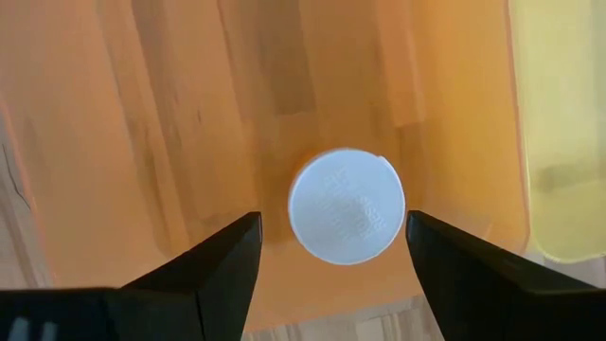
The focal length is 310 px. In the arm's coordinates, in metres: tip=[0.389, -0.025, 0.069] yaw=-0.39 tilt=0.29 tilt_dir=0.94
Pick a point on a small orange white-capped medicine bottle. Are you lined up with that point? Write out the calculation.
Small orange white-capped medicine bottle: pixel (346, 205)
Where the gripper would land: (338, 222)
Offset right in the image ≈ 0.003 m
Offset up in the image ≈ 0.007 m
Image right, in the arm's axes = (cos(yaw), sin(yaw)) = (cos(-0.39), sin(-0.39)) = (0.925, -0.380)
Image up, in the arm's axes = (-sin(yaw), cos(yaw)) = (0.380, 0.925)
Move = offset right × image right + offset up × image up = 0.003 × (0.925, -0.380) + 0.007 × (0.380, 0.925) = (0.005, 0.005) m
New position = tip + move = (0.389, -0.025) + (0.005, 0.005) = (0.394, -0.020) m
Distance to move = √(0.005² + 0.005²) = 0.007 m
Lined up (within 0.02 m)? 0.007 < 0.02, so yes
